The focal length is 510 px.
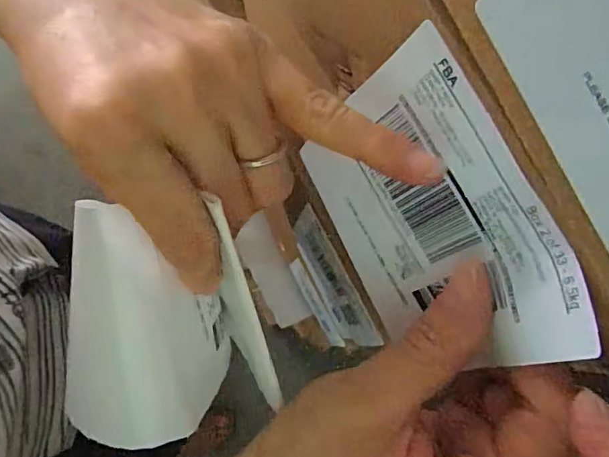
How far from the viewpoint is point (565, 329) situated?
0.450ft

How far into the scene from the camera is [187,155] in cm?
14.5

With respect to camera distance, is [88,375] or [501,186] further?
[88,375]

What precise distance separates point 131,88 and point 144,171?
0.02 m

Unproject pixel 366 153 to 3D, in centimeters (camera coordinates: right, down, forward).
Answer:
(1.8, -2.2, 15.1)

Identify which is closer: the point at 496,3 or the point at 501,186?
the point at 496,3

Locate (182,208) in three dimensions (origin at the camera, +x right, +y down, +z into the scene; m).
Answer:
(-0.036, -0.006, 0.146)

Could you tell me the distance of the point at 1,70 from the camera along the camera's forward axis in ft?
5.44

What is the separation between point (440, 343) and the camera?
0.15m

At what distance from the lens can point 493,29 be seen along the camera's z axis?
0.378 ft

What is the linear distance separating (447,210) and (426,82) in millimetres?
40

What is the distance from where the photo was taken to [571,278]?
13.6 cm

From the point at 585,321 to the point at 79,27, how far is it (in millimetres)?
161

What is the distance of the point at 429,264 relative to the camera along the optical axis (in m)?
0.17

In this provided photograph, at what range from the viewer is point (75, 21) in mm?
147

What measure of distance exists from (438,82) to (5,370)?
0.965ft

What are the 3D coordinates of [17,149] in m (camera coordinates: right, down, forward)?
(-0.776, -0.213, 1.310)

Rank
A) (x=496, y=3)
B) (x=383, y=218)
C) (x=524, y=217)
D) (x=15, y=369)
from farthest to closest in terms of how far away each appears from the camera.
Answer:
(x=15, y=369) → (x=383, y=218) → (x=524, y=217) → (x=496, y=3)

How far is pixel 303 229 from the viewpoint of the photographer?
354 millimetres

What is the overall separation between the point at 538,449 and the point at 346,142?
0.10m

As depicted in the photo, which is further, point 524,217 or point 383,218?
point 383,218

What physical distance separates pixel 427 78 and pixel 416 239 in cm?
5.3

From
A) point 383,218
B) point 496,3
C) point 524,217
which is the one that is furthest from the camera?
point 383,218
